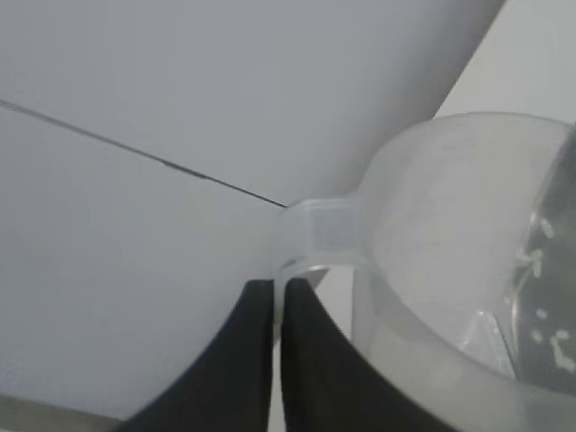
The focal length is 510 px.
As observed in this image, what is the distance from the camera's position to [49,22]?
37.8 cm

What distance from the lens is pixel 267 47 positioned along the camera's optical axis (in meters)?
0.421

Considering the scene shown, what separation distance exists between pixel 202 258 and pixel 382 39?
0.894ft

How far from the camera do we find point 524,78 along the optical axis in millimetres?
373

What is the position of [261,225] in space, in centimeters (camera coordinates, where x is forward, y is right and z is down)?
(52.0, -2.7, 0.9)

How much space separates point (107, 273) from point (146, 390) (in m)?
0.177

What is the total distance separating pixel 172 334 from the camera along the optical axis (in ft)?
1.872

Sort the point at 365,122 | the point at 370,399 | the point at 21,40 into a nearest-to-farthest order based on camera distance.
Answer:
the point at 370,399 < the point at 21,40 < the point at 365,122

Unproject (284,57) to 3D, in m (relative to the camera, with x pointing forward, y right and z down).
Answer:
(0.431, -0.003, -0.134)

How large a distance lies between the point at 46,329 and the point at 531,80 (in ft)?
1.641

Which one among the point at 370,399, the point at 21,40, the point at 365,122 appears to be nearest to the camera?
the point at 370,399

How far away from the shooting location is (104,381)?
588 millimetres

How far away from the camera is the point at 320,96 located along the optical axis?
0.460m

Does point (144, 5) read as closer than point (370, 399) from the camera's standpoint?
No

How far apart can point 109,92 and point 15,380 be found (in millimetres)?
347

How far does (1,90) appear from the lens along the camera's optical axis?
0.398m

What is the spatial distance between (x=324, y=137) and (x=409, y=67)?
100 mm

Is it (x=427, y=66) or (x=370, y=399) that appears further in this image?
(x=427, y=66)

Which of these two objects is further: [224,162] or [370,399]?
[224,162]

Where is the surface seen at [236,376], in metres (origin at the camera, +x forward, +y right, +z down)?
(0.080, -0.008, 0.025)

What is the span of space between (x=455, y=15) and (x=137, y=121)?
295 millimetres

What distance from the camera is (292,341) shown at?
9.6cm

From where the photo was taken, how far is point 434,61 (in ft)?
1.556
